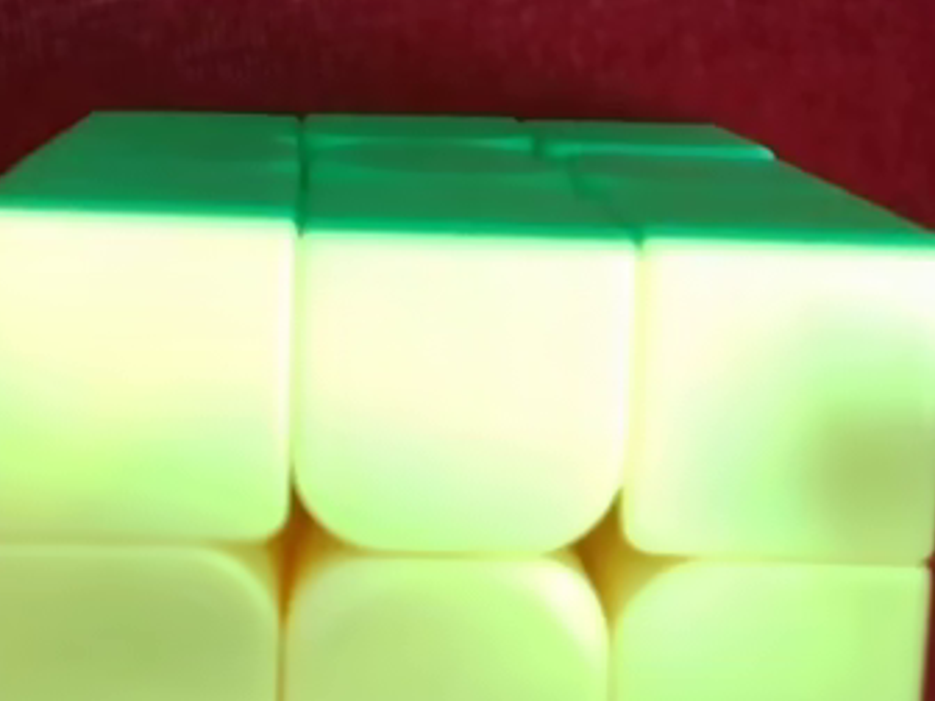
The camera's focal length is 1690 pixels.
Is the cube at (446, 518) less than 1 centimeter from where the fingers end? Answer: no
